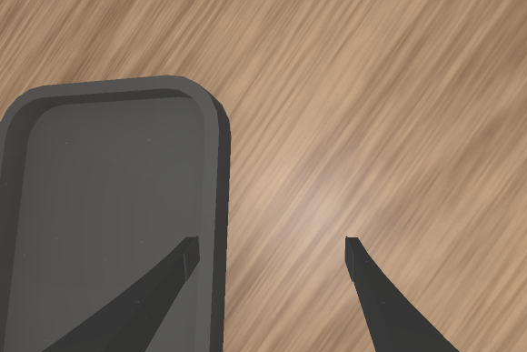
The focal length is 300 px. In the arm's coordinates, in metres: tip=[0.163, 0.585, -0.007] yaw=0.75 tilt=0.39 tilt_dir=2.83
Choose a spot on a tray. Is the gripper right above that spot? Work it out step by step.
Tray: at (114, 217)
Spot straight below the gripper: (284, 242)
Offset right in the image ≈ -0.105 m
Offset up in the image ≈ 0.013 m
Image right, in the arm's axes = (cos(yaw), sin(yaw)) = (cos(0.75), sin(0.75)) = (0.732, 0.682)
Image up, in the arm's axes = (-sin(yaw), cos(yaw)) = (-0.682, 0.732)
Move = offset right * image right + offset up * image up = -0.105 * (0.732, 0.682) + 0.013 * (-0.682, 0.732) = (-0.086, -0.062) m
Goal = tip + move = (0.163, 0.585) + (-0.086, -0.062) = (0.077, 0.523) m
Distance to move = sqrt((-0.086)^2 + (-0.062)^2) = 0.106 m
Lined up (within 0.02 m)? 0.106 >= 0.02, so no
